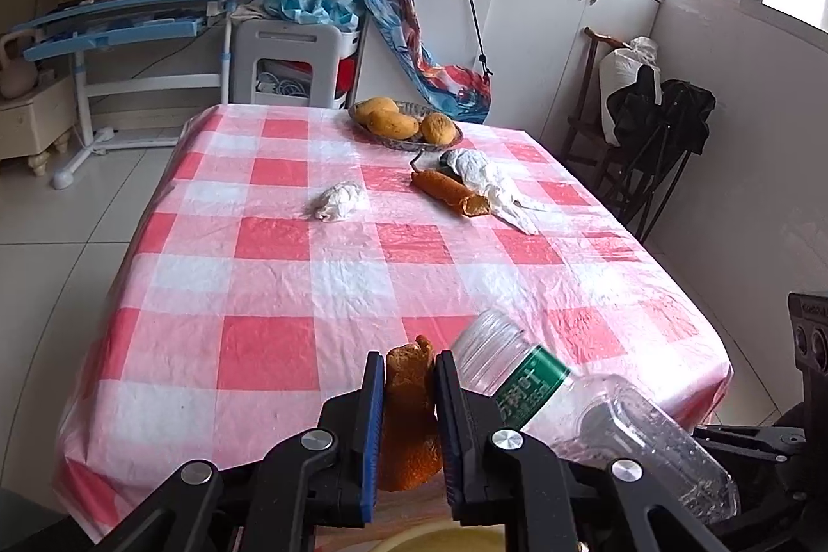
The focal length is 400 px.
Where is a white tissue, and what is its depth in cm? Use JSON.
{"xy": [471, 164], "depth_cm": 39.6}
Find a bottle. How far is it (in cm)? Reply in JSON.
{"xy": [521, 384], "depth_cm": 15.1}
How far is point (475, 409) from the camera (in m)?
0.092
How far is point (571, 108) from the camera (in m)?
1.426
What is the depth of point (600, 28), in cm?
120.8
